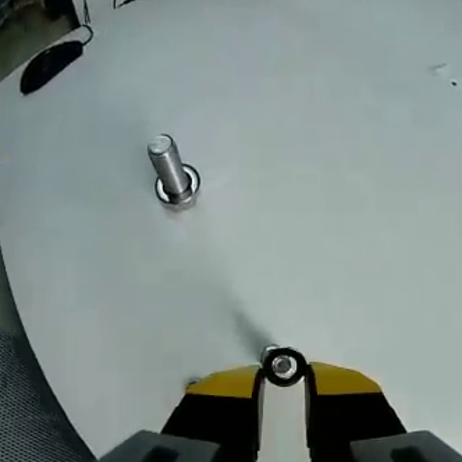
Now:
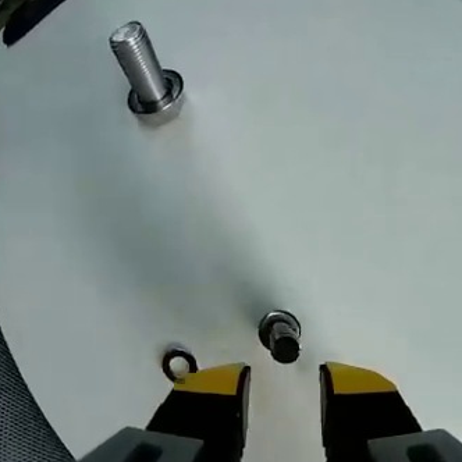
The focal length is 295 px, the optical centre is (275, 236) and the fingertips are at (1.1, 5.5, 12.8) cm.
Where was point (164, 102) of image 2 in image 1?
[185, 195]
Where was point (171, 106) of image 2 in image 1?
[191, 198]
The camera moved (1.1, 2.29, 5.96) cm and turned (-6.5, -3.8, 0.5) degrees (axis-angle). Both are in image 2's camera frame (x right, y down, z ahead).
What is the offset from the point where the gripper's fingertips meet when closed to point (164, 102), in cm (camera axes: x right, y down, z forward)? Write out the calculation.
Match in image 1: (185, 195)
Lens distortion: too large to triangulate
Depth ≈ 15.1 cm
Right of the camera ≈ -6.5 cm
Down from the camera ≈ -7.9 cm
From the fingertips = (right, down, depth) − fingertips = (-6.5, -7.9, 15.1) − (1.1, 5.5, 12.8) = (-7.6, -13.4, 2.3) cm
Between the fingers? no
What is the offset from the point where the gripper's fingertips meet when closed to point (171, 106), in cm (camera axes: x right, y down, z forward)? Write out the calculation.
Match in image 1: (191, 198)
Lens distortion: too large to triangulate
Depth ≈ 15.3 cm
Right of the camera ≈ -6.1 cm
Down from the camera ≈ -7.6 cm
From the fingertips = (right, down, depth) − fingertips = (-6.1, -7.6, 15.3) − (1.1, 5.5, 12.8) = (-7.2, -13.1, 2.5) cm
Between the fingers? no
